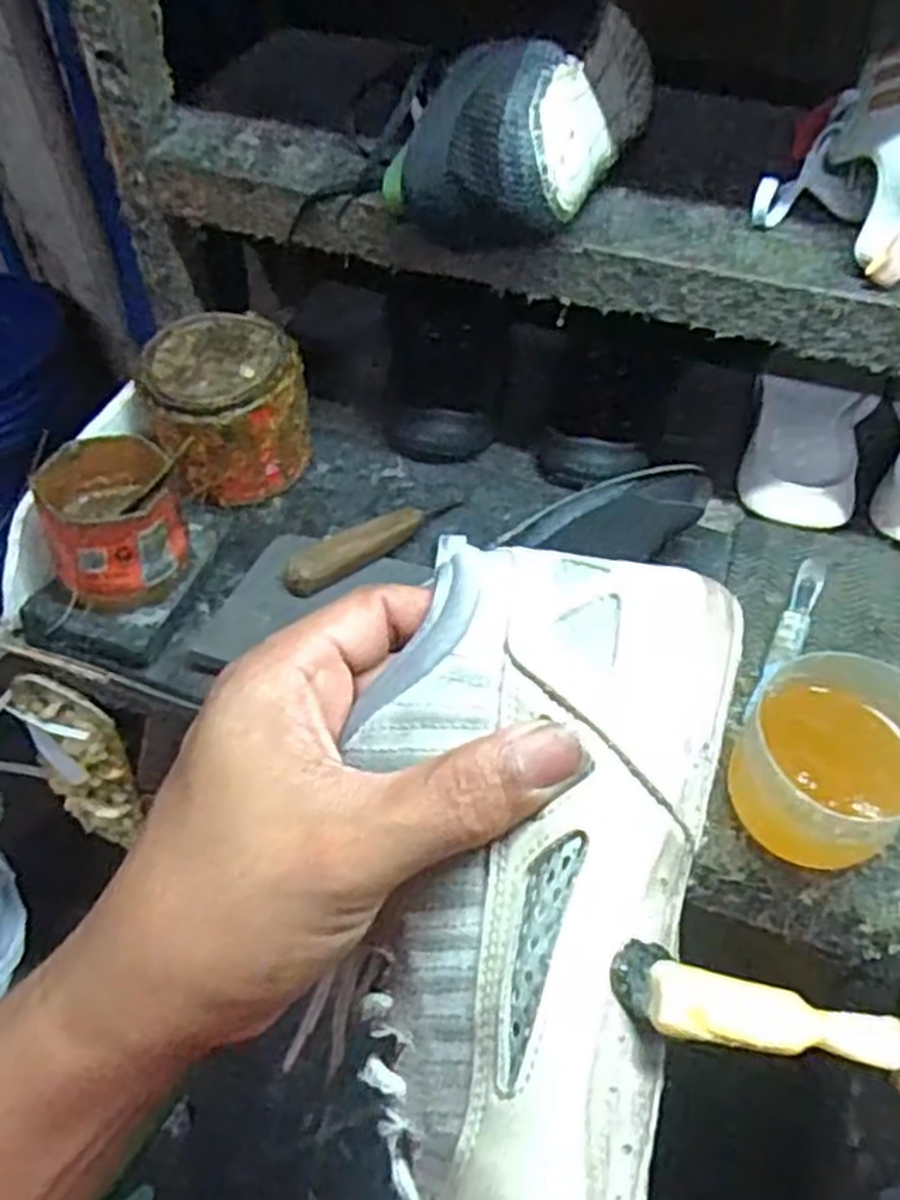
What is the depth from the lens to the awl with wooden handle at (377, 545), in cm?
58.7
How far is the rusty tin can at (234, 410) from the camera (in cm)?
62.9
